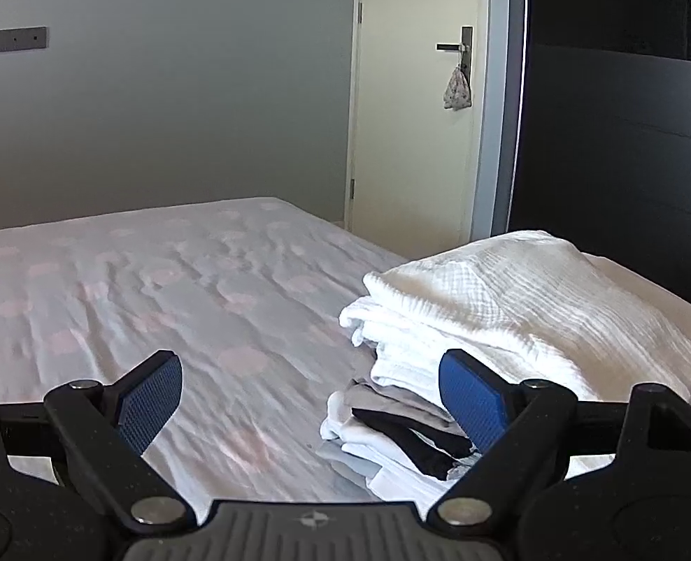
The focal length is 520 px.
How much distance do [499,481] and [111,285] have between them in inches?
39.26

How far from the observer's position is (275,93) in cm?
226.9

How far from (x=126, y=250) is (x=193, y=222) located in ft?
0.840

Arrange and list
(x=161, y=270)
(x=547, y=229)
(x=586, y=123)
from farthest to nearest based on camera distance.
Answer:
1. (x=547, y=229)
2. (x=586, y=123)
3. (x=161, y=270)

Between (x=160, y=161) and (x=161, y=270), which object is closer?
(x=161, y=270)

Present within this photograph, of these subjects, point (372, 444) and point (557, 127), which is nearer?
point (372, 444)

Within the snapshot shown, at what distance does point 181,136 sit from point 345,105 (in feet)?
2.911

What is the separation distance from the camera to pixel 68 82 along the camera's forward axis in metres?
1.704

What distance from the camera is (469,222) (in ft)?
7.461

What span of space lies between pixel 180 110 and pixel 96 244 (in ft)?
3.538

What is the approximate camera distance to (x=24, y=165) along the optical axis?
1701 mm

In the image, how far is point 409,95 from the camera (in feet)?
7.625

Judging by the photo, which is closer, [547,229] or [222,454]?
[222,454]

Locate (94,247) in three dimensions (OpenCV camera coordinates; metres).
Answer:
(-0.593, -0.069, 1.131)

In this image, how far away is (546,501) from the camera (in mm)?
62

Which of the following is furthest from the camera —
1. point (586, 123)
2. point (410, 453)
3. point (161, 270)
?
point (586, 123)

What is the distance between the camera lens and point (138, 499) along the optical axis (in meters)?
0.063

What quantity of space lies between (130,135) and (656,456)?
2.166 meters

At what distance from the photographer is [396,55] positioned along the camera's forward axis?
7.559 feet

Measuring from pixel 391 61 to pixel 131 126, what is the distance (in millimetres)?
1258

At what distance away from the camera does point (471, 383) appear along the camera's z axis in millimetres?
124

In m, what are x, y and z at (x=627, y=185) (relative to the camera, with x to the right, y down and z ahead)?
(0.990, -0.307, 1.601)

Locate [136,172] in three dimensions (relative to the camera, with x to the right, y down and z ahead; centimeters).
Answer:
(-86.7, -44.0, 199.7)
